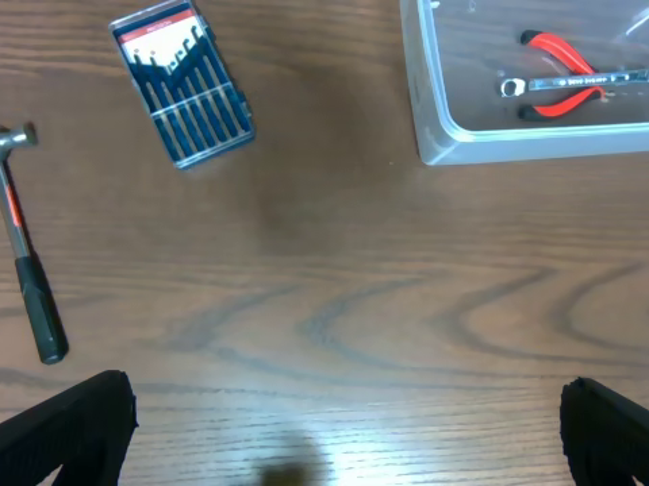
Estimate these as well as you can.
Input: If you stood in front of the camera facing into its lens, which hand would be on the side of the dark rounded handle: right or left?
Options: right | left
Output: right
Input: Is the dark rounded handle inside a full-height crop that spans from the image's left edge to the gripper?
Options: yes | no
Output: yes
